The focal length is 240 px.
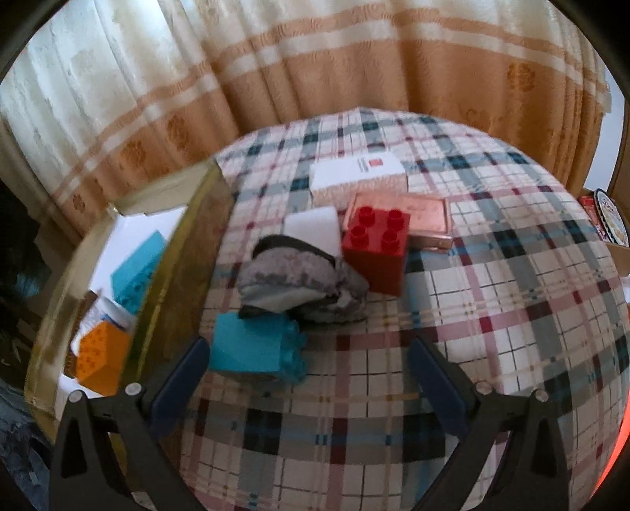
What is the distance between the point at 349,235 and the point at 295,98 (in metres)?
0.36

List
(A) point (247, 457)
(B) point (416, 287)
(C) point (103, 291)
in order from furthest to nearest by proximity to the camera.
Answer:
(C) point (103, 291) → (B) point (416, 287) → (A) point (247, 457)

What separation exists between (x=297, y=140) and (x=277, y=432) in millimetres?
321

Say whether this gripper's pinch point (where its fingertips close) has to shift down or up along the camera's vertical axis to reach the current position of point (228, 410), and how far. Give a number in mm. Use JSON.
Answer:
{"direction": "down", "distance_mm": 47}

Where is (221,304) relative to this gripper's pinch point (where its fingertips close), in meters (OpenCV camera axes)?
(-0.062, -0.010, 0.035)

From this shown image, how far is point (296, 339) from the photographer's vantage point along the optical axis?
115mm

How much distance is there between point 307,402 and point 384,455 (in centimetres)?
4.9

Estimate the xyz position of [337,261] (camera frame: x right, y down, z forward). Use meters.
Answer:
(0.014, -0.003, 0.115)

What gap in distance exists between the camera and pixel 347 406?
10.4cm

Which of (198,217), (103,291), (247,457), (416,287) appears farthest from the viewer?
(103,291)

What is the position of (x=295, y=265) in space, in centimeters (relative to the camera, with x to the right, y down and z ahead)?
(-0.6, -0.2, 10.5)

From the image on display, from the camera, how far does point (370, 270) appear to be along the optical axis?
0.12 meters

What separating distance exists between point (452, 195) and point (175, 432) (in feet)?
0.86

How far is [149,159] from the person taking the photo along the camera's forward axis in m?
0.49

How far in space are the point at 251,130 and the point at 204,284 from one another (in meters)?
0.37

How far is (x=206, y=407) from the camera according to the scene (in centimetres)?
12.0

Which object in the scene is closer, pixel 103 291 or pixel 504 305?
pixel 504 305

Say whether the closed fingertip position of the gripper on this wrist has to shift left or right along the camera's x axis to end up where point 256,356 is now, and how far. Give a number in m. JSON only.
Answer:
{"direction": "left", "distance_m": 0.023}

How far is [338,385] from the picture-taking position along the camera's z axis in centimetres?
11.2

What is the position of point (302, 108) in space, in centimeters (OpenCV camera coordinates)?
(-0.9, -28.0, 35.3)

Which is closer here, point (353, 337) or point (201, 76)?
point (353, 337)

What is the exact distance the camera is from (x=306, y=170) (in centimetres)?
24.3

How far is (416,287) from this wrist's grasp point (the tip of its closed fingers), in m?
0.07

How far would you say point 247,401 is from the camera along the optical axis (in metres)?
0.12

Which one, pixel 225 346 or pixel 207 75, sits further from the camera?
pixel 207 75

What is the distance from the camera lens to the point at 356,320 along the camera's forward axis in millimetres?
131

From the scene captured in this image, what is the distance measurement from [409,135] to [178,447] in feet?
1.16
